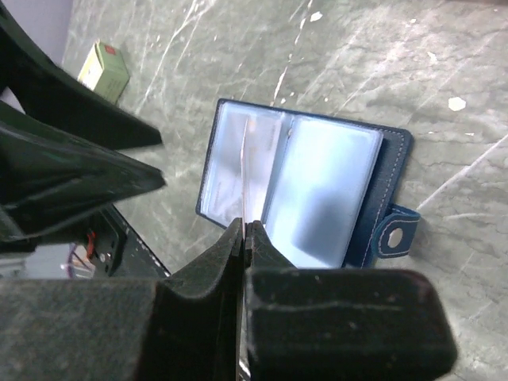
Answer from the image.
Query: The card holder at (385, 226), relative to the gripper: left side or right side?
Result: right
